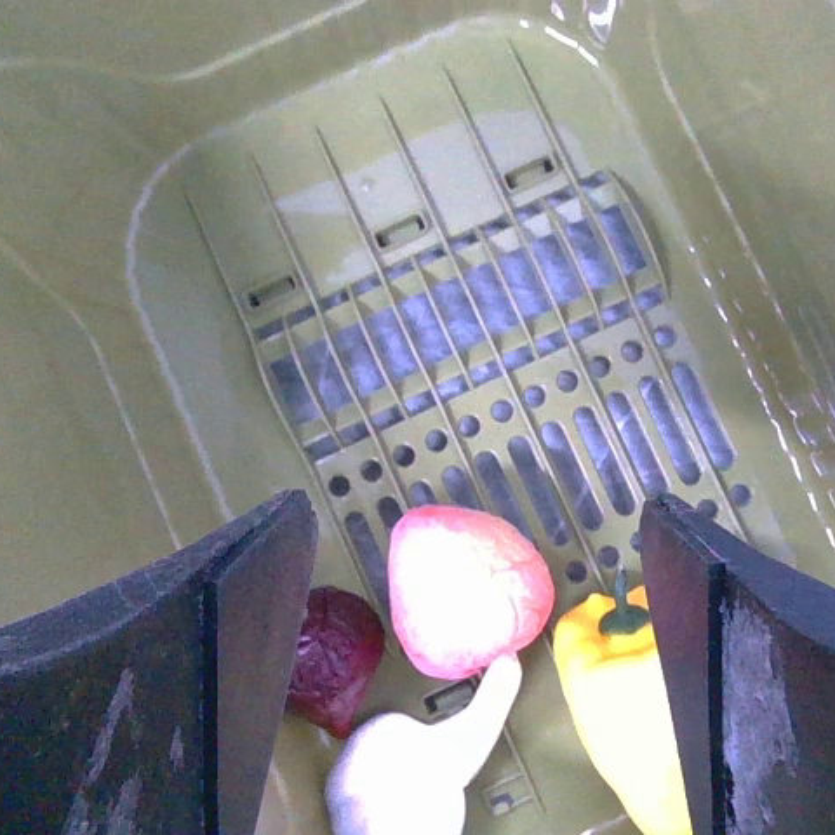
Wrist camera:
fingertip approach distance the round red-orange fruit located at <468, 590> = 1.8 in
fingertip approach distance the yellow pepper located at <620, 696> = 0.5 in
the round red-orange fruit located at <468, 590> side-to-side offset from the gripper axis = left: 0.3 in
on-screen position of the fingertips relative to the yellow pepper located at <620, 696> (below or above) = above
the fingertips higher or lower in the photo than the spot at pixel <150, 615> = higher
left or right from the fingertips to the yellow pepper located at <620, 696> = right
